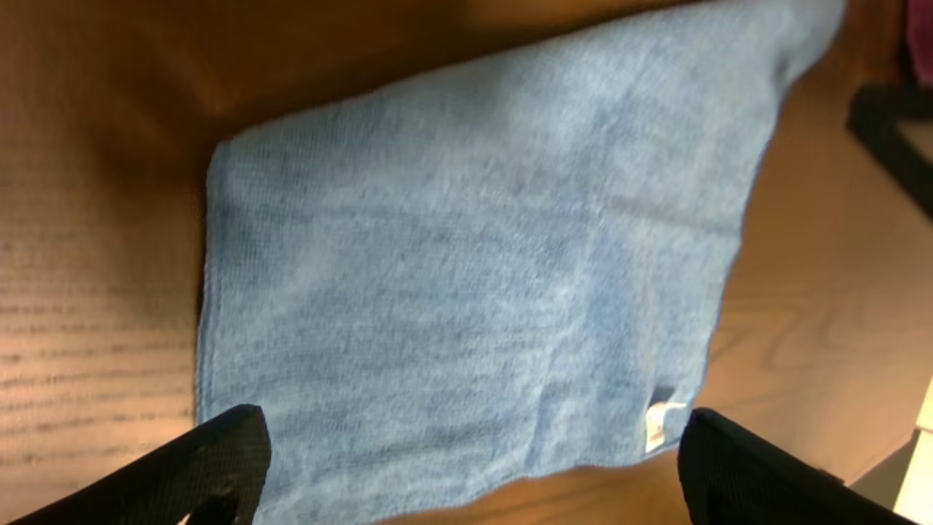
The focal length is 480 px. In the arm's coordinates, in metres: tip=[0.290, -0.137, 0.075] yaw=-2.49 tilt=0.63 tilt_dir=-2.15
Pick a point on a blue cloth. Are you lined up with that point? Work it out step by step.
Blue cloth: at (474, 223)
Spot straight below the gripper: (328, 307)
Offset right in the picture: about 0.060 m
Offset up in the picture: about 0.024 m
Picture right, in the arm's axes = (cos(yaw), sin(yaw)) = (cos(-2.49), sin(-2.49)) = (-0.795, -0.606)
Picture up, in the arm's axes = (-sin(yaw), cos(yaw)) = (0.606, -0.795)
Move = offset right * picture right + offset up * picture up = 0.060 * (-0.795, -0.606) + 0.024 * (0.606, -0.795) = (-0.033, -0.055) m
Target = tip + move = (0.290, -0.137) + (-0.033, -0.055) = (0.257, -0.192) m
Distance to move = sqrt((-0.033)^2 + (-0.055)^2) = 0.064 m
Lined up (within 0.02 m)? 0.064 >= 0.02, so no
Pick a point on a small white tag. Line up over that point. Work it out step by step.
Small white tag: at (659, 409)
Spot straight below the gripper: (328, 307)
Offset right in the picture: about 0.205 m
Offset up in the picture: about -0.107 m
Picture right, in the arm's axes = (cos(yaw), sin(yaw)) = (cos(-2.49), sin(-2.49)) = (-0.795, -0.606)
Picture up, in the arm's axes = (-sin(yaw), cos(yaw)) = (0.606, -0.795)
Move = offset right * picture right + offset up * picture up = 0.205 * (-0.795, -0.606) + (-0.107) * (0.606, -0.795) = (-0.228, -0.039) m
Target = tip + move = (0.290, -0.137) + (-0.228, -0.039) = (0.062, -0.176) m
Distance to move = sqrt((-0.228)^2 + (-0.039)^2) = 0.231 m
Lined up before the move (within 0.02 m)? 0.231 >= 0.02, so no
